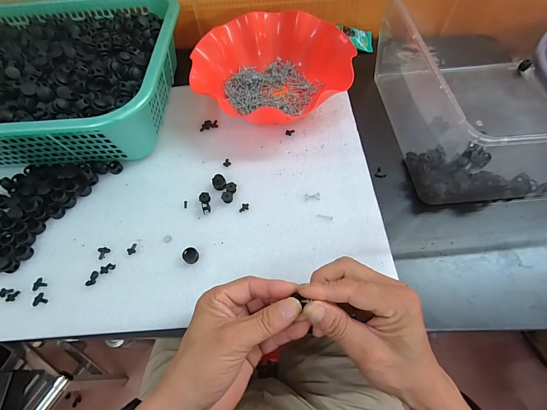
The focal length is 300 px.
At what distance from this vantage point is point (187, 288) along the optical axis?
1.063 feet

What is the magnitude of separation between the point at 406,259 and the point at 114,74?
42.6cm

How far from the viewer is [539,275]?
1.063ft

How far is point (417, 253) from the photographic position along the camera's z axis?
0.342 m

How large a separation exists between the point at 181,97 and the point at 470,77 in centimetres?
47.4

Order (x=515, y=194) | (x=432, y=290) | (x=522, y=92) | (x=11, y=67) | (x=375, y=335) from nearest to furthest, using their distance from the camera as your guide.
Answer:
(x=375, y=335), (x=432, y=290), (x=515, y=194), (x=11, y=67), (x=522, y=92)

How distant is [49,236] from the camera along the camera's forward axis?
1.195ft

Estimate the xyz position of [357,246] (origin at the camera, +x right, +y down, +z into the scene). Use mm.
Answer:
(96, 47, 336)

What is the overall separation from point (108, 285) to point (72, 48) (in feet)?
1.142

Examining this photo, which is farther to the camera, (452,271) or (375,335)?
(452,271)

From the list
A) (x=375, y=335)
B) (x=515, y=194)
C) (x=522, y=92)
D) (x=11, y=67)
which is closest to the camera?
(x=375, y=335)

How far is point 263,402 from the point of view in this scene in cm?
36.9

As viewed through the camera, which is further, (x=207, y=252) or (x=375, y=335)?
(x=207, y=252)

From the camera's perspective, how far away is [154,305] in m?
0.316

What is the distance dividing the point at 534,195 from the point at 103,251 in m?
0.533

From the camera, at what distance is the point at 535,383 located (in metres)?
0.991

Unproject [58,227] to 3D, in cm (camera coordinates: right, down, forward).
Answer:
(-26.8, 2.8, 36.9)

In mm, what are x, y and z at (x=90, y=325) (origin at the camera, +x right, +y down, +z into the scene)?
(-192, 127, 310)

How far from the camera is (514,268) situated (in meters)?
0.328

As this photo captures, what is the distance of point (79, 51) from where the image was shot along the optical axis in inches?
16.56

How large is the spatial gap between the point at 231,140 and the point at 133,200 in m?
0.156

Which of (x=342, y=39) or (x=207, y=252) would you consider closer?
(x=207, y=252)

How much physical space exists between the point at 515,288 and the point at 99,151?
0.519m
